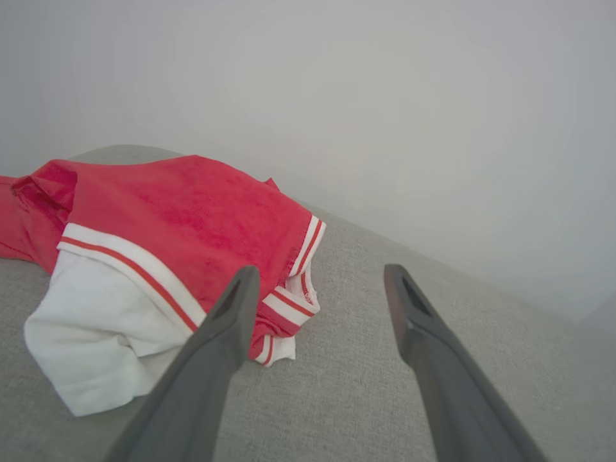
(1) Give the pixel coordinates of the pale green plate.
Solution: I'd need a view that shows the pale green plate, and this one doesn't.
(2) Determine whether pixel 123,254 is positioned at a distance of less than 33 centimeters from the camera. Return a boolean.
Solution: true
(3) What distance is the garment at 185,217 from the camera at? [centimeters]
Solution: 21.5 centimeters
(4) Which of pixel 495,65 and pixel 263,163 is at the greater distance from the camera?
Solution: pixel 263,163
